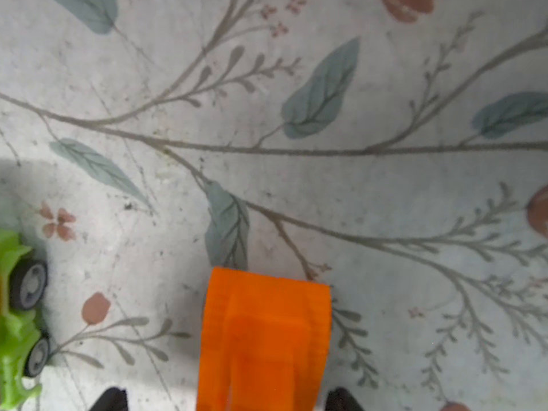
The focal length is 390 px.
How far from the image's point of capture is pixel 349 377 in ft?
0.367

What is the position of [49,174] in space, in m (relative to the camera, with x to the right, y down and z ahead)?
(-0.060, -0.008, 0.095)

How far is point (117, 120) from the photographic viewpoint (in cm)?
9.1

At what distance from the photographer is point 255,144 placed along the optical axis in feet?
0.303

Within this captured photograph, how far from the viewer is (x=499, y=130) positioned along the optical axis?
0.298ft

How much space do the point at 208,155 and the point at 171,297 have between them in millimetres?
40

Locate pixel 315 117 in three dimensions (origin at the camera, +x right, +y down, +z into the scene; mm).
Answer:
(9, -19, 90)

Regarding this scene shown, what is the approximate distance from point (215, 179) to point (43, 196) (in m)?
0.048

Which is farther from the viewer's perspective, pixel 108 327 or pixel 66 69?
pixel 108 327

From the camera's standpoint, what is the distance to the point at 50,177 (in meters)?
0.096

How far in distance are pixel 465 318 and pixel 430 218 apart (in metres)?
0.027

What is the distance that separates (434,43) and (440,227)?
0.040 metres

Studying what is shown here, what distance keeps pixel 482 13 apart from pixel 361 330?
0.245 feet

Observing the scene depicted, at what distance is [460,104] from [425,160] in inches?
0.52

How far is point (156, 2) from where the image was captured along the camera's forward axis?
0.083m

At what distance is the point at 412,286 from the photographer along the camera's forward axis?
0.103 metres

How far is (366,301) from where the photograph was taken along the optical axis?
10.5cm

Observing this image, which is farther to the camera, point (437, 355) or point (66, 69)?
point (437, 355)

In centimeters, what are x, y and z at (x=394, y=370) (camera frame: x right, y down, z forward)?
(3.1, 4.2, 11.1)

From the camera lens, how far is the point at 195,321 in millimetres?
108
